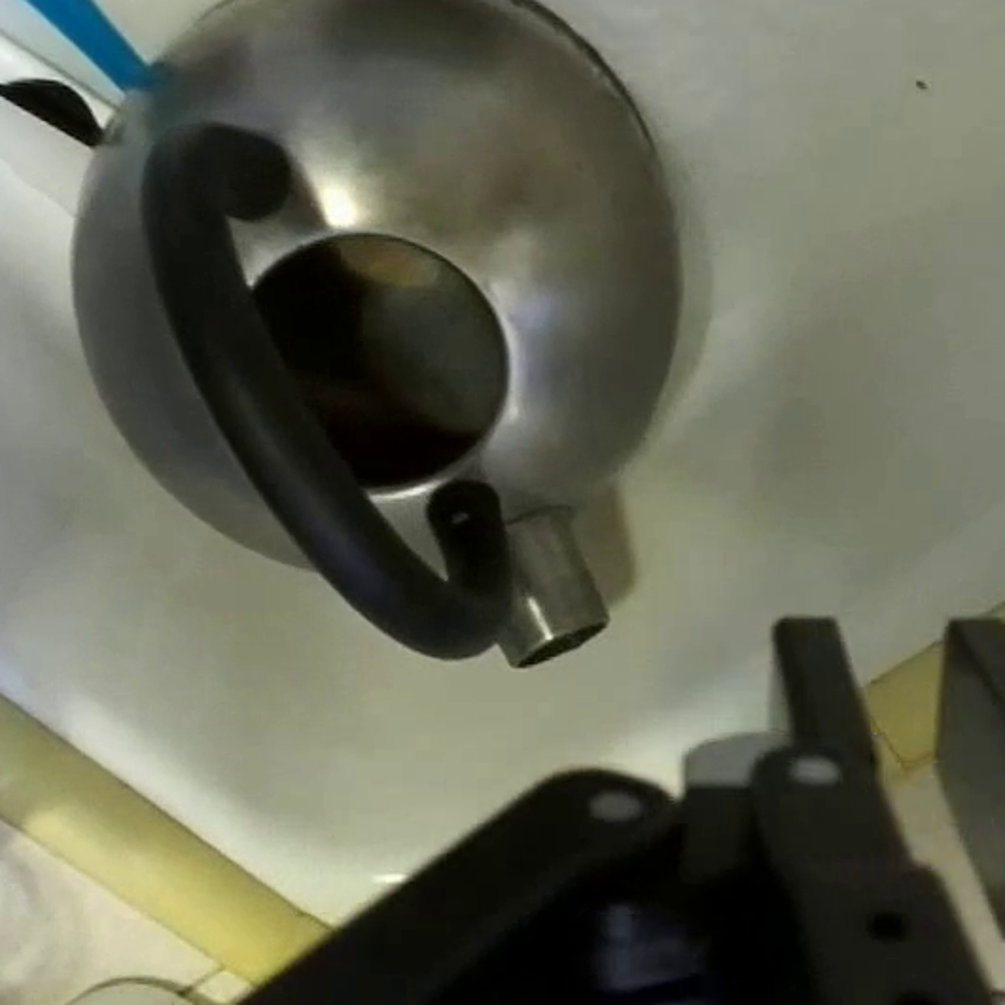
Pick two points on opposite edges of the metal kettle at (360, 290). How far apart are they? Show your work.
Actual size ≈ 18.2 cm
Edges: (78, 220), (669, 368)
Size in pixels = sqrt((669 - 78)^2 + (368 - 220)^2) = 609 px
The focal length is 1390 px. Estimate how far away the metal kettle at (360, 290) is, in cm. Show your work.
Depth = focal length * actual size / size in pixels = 1390 * 18.2 / 609 = 41.5 cm
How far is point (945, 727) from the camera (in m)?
0.175
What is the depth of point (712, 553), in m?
0.475
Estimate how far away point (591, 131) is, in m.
0.428
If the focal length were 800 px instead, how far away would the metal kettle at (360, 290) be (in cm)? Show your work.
Depth = focal length * actual size / size in pixels = 800 * 18.2 / 609 = 23.9 cm
